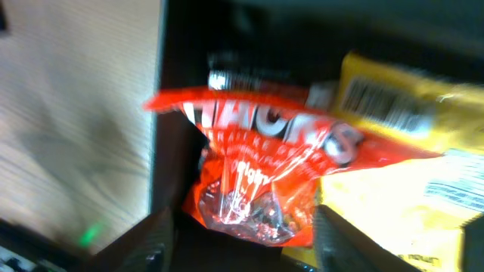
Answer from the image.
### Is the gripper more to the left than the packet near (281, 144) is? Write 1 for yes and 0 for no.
1

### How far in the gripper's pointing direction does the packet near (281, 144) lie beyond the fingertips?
About 46 millimeters.

